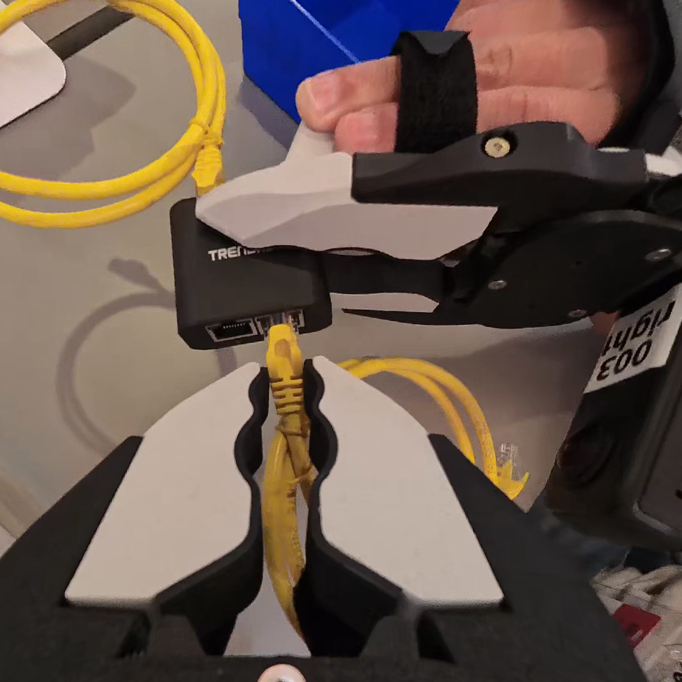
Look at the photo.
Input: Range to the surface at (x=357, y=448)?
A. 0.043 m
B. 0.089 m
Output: B
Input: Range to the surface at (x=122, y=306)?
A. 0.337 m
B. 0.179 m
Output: A
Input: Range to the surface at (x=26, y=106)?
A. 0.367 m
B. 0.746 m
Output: A
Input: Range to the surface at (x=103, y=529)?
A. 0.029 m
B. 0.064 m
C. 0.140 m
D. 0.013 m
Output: B
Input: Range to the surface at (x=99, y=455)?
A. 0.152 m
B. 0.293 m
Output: B
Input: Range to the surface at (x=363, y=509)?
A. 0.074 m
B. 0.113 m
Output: A
